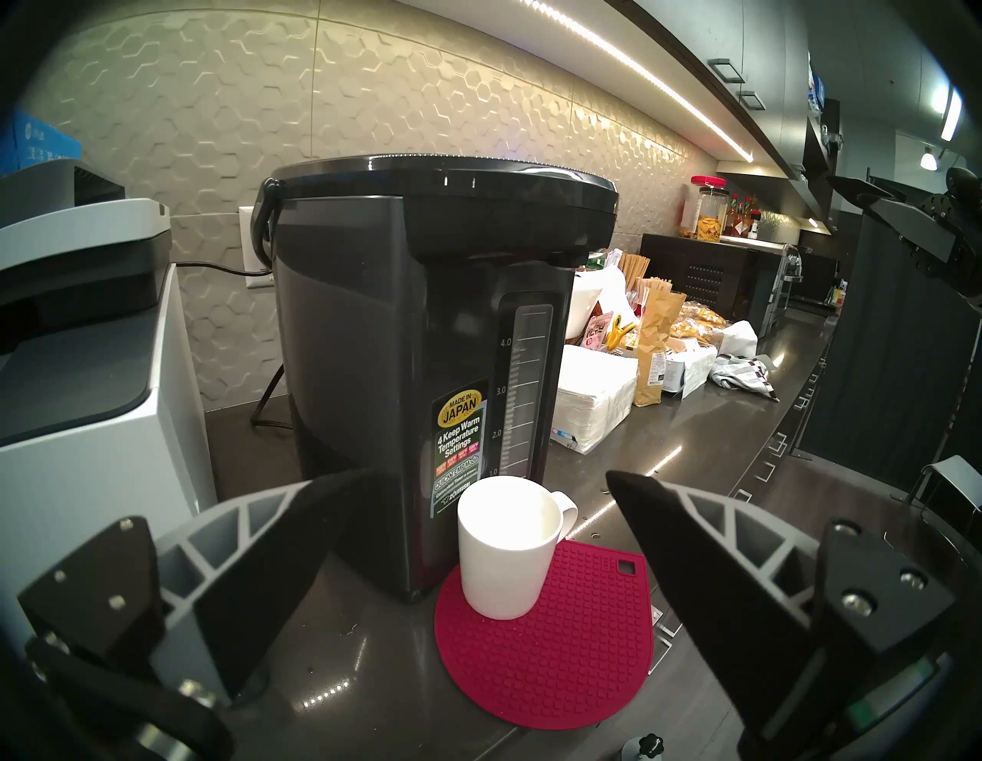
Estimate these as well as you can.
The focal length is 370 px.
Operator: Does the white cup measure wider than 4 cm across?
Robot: yes
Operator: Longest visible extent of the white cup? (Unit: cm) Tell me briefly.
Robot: Roughly 11.4 cm.
